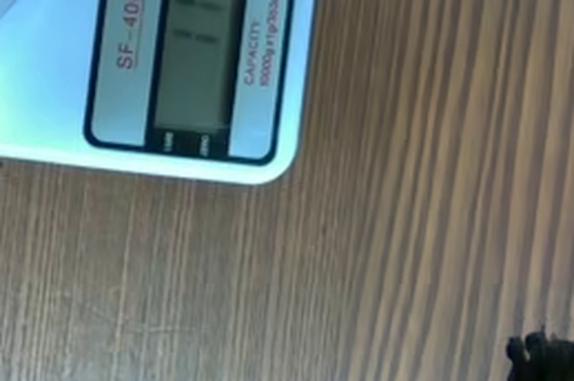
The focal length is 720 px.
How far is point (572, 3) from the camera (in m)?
0.228
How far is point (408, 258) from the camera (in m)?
0.226
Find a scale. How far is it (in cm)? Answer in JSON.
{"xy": [136, 67], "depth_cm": 20.2}
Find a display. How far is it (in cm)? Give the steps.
Pixel: (200, 34)
Endpoints: (162, 38), (233, 45)
Size in the image = √((233 - 162)² + (45 - 38)²) = 71 px
Real size ≈ 2.0 cm
Distance = focal length · real size / size in the image = 720 · 2.0 / 71 = 20.3 cm
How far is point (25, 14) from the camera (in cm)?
19.7
